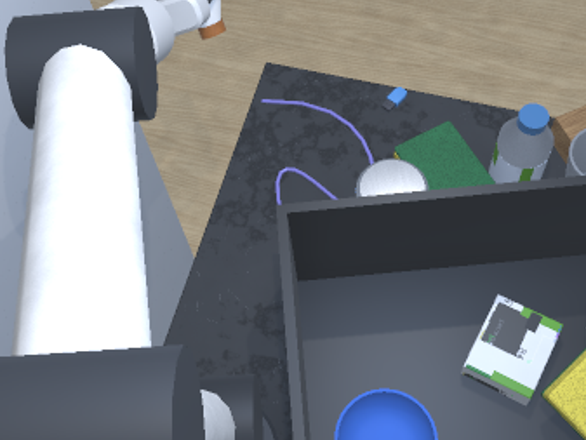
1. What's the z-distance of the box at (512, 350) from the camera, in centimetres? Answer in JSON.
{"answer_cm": 87.7}
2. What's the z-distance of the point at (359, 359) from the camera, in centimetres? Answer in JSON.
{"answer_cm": 91.1}
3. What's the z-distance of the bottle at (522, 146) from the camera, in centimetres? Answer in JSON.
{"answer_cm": 88.7}
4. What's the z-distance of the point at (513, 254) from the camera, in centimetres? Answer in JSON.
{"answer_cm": 93.4}
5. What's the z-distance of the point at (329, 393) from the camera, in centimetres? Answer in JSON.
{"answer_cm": 89.7}
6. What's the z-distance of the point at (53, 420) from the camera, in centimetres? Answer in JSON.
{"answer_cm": 36.8}
